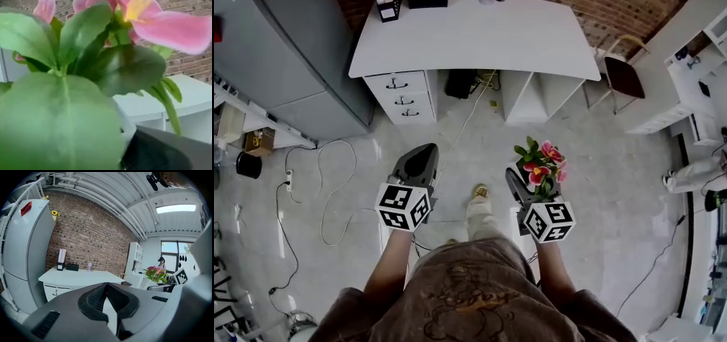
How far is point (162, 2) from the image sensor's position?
945 millimetres

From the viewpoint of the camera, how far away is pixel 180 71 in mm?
1081

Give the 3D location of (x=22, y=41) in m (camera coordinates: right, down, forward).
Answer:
(-0.049, -0.025, 0.056)

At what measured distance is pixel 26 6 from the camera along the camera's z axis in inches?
42.73

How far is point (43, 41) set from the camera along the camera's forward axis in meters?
0.060

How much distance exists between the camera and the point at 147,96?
2.545 ft

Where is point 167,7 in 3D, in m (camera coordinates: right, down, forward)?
(0.624, -0.705, 0.952)

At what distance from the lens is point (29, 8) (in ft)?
3.584

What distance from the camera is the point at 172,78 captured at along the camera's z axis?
997mm

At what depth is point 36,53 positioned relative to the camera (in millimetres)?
60

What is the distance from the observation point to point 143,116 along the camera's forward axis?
59.3 cm

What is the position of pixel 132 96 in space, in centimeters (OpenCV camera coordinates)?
(18.2, 8.1, 82.7)
